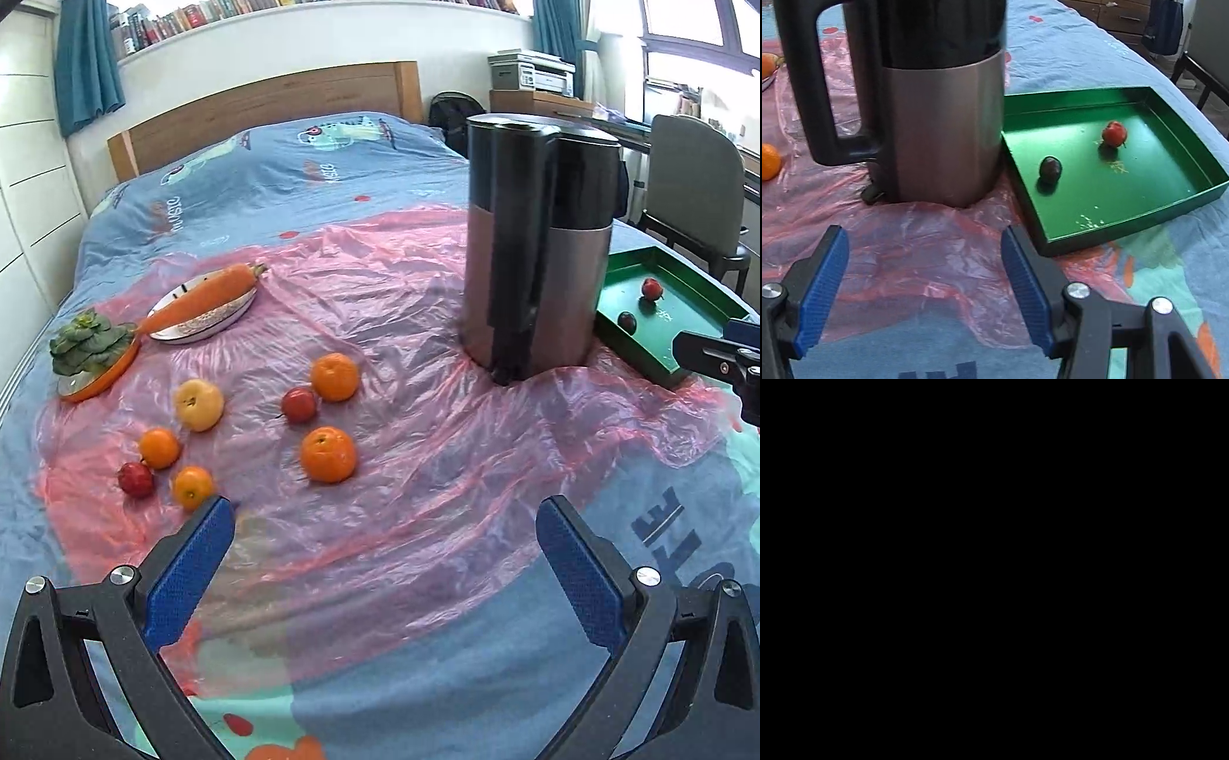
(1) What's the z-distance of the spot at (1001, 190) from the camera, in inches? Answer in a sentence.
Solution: It's roughly 12.8 inches from the lens.
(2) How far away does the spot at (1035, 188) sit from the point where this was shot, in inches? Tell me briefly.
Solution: About 13.2 inches from the camera.
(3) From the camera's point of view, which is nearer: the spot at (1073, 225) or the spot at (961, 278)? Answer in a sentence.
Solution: That would be the spot at (961, 278).
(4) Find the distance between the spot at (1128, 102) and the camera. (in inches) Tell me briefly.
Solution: 18.3 inches, roughly.
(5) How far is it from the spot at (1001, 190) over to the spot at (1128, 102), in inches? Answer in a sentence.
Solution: It's about 11.7 inches.
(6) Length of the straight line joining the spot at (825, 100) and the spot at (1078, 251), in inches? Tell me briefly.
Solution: Just about 9.8 inches.
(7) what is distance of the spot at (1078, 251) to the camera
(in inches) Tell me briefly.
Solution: Maybe 11.1 inches.
